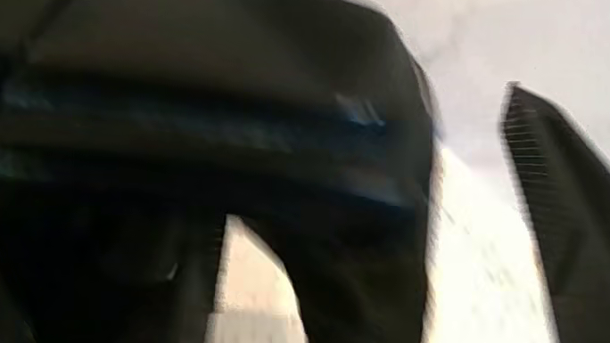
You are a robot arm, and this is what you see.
1. How far does the camera sit from point [527, 308]? Report lengths in centimeters. Roughly is fine. Just the number.
24
2. Guess how far point [464, 340] is from the lens. Report lengths in centimeters. Roughly is fine. Just the number.
25
3. Can you measure point [464, 340] to point [454, 291]? Report lengths in centimeters. Roughly is fine. Just the number.
2
4. How far back from the lens is point [454, 291]? Report lengths in centimeters. Roughly is fine. Just the number.
26
5. Distance of point [502, 296] relative to point [496, 228]? Report lengths in centimeters. Roughly is fine. Just the number.
3
6. how far is point [457, 116] from point [527, 308] in real life
Report lengths in centimeters. Roughly is fine. Just the number.
9
7. What's the distance to point [502, 296] from the camera position? Report lengths in centimeters. Roughly is fine. Just the number.
24
